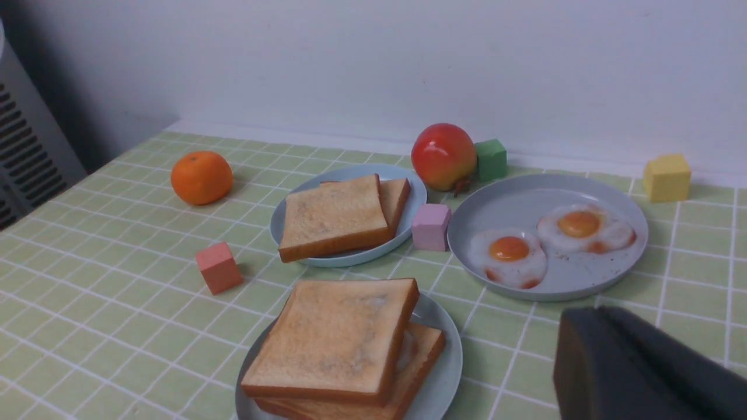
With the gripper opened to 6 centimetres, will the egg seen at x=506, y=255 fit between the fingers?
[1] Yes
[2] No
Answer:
[2]
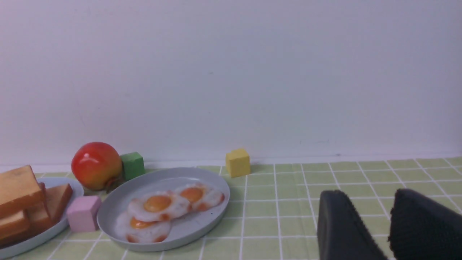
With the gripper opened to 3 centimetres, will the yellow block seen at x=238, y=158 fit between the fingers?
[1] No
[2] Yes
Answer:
[1]
